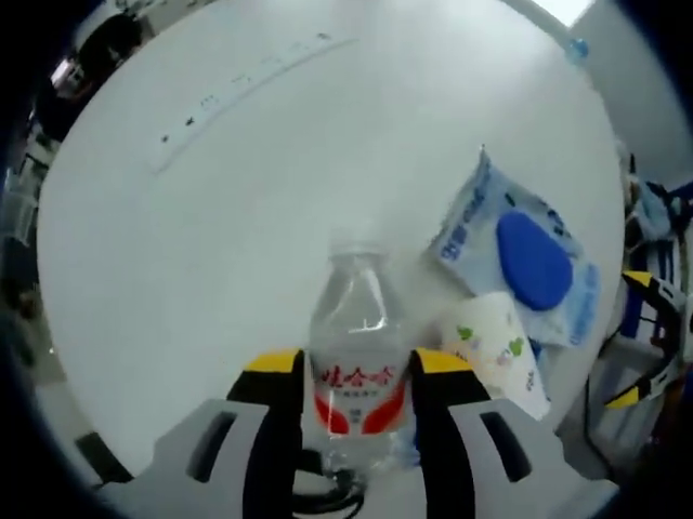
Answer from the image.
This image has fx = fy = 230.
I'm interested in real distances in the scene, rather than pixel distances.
Measure pixel [261, 66] to pixel [395, 394], straight line.
Approximately 319 millimeters.
Which sits closer to the camera, pixel [395, 394] or pixel [379, 147], in this frame?
Pixel [395, 394].
Estimate how far from the lens pixel [255, 191] is.
Approximately 157 millimeters.
How far does pixel [261, 66] lie from the point of view of this shot?
Approximately 179 millimeters.
Has pixel [494, 181] got more than 120 millimeters of space between it and the camera? Yes or no?
Yes.
Depth to pixel [298, 172], please.
Approximately 163 millimeters.
If I'm looking through this camera, how far away is pixel [295, 242]?
Approximately 155 millimeters.
